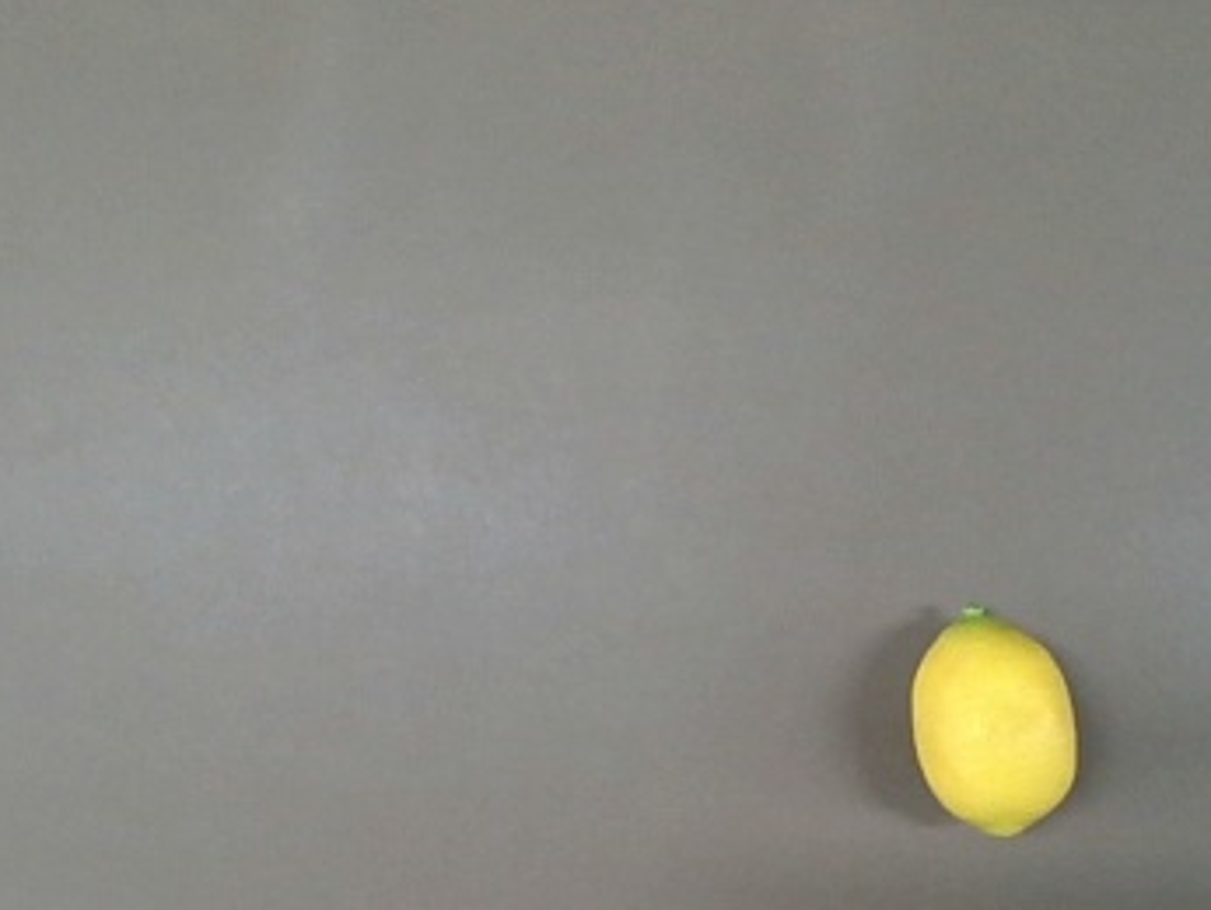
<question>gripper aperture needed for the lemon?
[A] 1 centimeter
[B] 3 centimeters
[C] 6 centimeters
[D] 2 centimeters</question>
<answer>C</answer>
